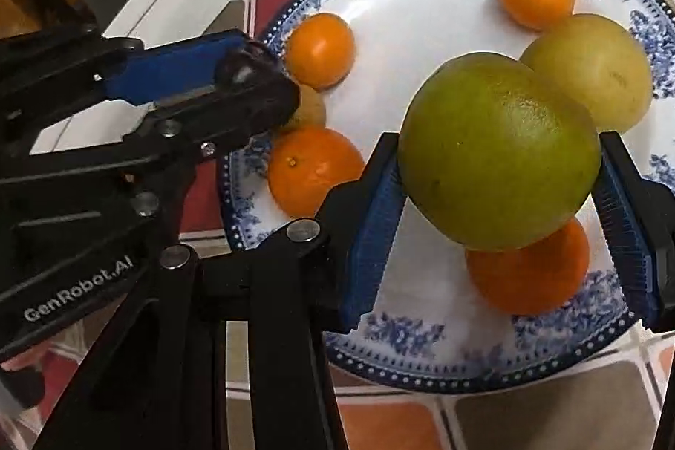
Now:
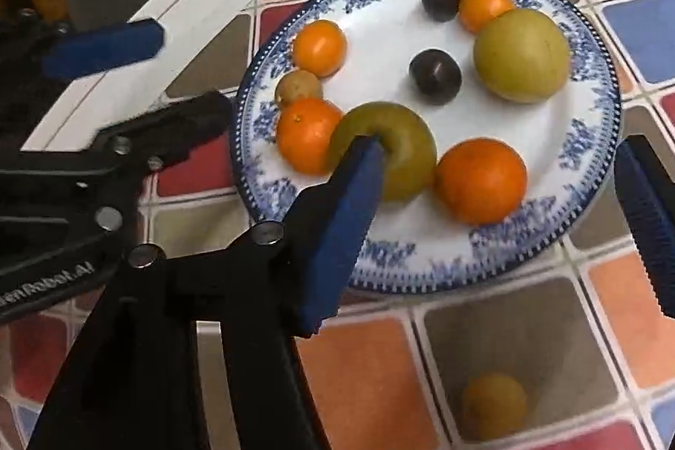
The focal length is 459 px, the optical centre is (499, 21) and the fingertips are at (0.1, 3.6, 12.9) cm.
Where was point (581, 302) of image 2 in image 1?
[646, 388]
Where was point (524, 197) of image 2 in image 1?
[586, 270]
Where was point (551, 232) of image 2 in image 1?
[618, 318]
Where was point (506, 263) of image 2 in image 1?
[559, 357]
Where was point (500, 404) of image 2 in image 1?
out of view
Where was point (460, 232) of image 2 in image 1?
[500, 315]
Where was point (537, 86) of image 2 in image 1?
[609, 120]
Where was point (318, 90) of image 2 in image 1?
[319, 109]
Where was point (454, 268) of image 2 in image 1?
[492, 360]
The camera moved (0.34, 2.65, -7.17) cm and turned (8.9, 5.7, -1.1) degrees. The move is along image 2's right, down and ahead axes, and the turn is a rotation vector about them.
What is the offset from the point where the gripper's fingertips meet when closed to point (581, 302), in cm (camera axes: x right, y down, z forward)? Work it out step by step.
Same point in image 1: (646, 388)
Lens distortion: too large to triangulate
Depth by eye ≈ 17.1 cm
Right of the camera ≈ 3.6 cm
Down from the camera ≈ 12.3 cm
From the fingertips = (right, down, depth) - fingertips = (3.6, 12.3, 17.1) - (0.1, 3.6, 12.9) = (3.5, 8.7, 4.2) cm
Would closing now pinch that exact spot? no
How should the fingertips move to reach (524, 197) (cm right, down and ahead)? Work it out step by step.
Same point in image 1: (586, 270)
Lens distortion: too large to triangulate
Depth by eye ≈ 20.1 cm
Right of the camera ≈ 1.2 cm
Down from the camera ≈ 8.1 cm
From the fingertips = (right, down, depth) - fingertips = (1.2, 8.1, 20.1) - (0.1, 3.6, 12.9) = (1.1, 4.5, 7.2) cm
Would closing now pinch that exact spot? no
